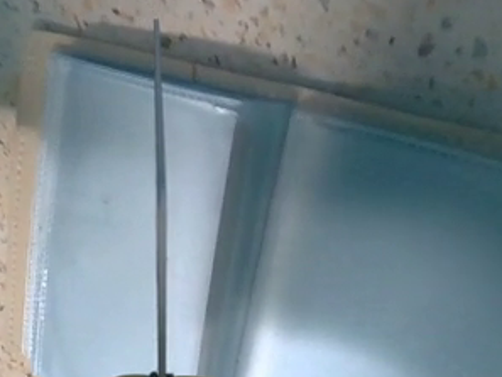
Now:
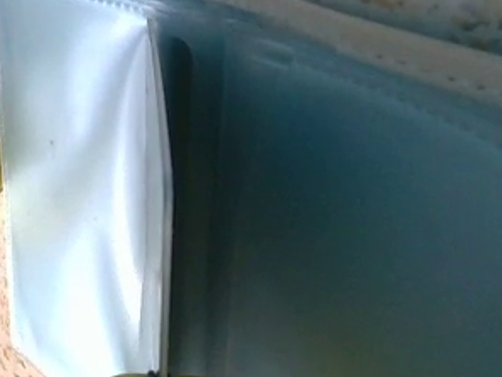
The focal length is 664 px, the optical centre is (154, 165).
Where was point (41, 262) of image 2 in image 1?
[61, 287]
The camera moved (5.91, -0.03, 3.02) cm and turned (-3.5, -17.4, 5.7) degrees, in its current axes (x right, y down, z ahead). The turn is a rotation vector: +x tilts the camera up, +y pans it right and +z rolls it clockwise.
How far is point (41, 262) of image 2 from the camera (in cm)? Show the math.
In image 1: (61, 287)
Lens distortion: small
Without the rotation = (61, 287) rotated by (3.5, 17.4, -5.7) degrees = (275, 244)
Parallax in x = 275 - 41 = 234 px
Pixels from centre = 275 - 154 = 121 px
Depth = (focal length * move right - pixels from centre * move ahead) / parallax = (664 * 5.91 - 121 * 3.02) / 234 = (3924.24 - 365.42) / 234 = 3558.82 / 234 = 15.2 cm
